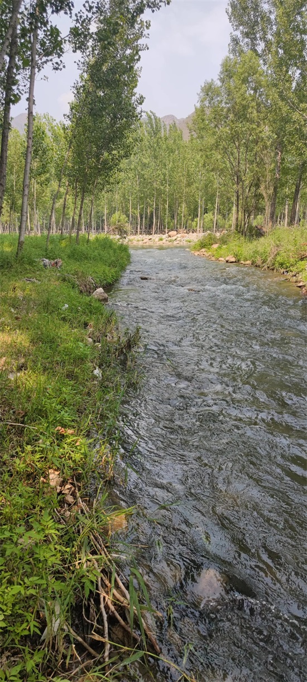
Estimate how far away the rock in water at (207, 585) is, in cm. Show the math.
Edges: (203, 570), (214, 601)
Physical size ~ 27.0 cm
Size in pixels = sqrt((214 - 203)**2 + (601 - 570)**2) = 33 px
Focal length ~ 330 px
Depth = focal length * physical size / size in pixels = 330 * 27.0 / 33 = 270.0 cm
